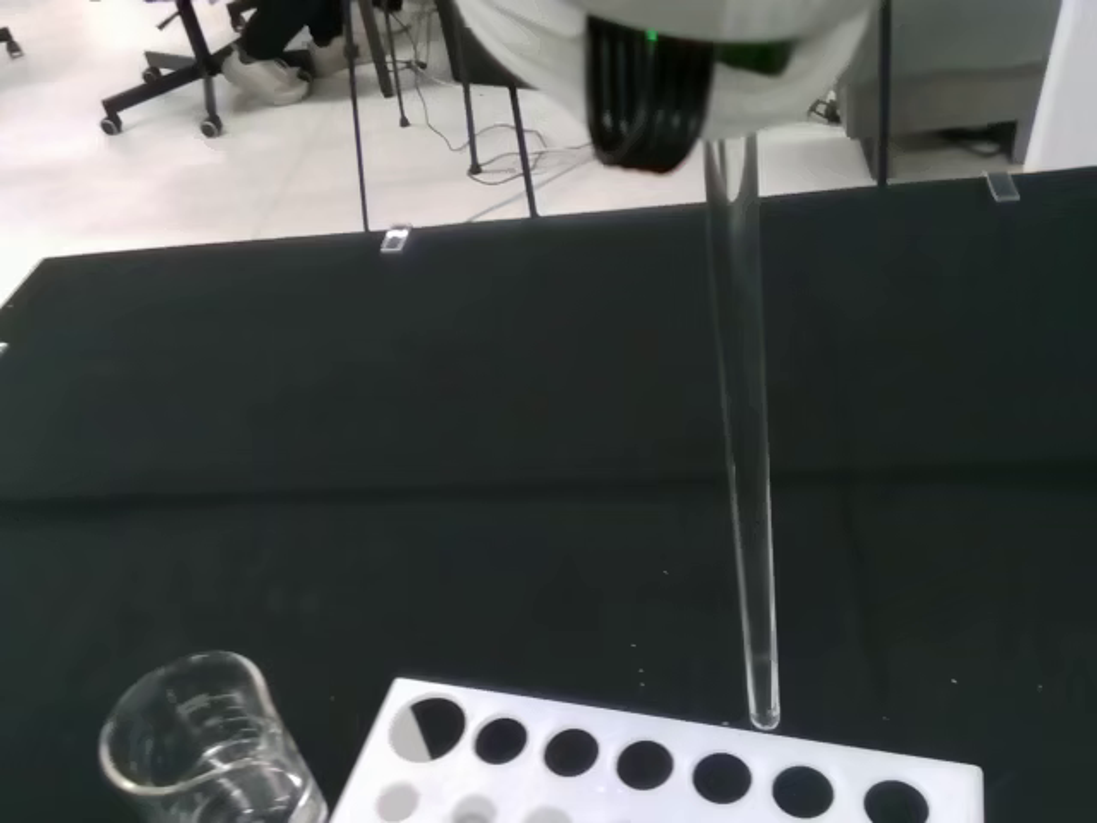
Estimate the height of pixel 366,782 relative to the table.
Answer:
87 millimeters
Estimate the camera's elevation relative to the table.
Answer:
437 millimeters
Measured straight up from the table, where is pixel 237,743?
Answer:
44 millimeters
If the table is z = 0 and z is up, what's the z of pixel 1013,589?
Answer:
0 millimeters
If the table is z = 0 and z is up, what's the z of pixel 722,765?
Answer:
79 millimeters
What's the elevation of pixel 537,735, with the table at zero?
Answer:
87 millimeters
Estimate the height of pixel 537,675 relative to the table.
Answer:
0 millimeters
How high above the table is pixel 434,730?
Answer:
66 millimeters
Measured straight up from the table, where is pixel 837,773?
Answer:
88 millimeters
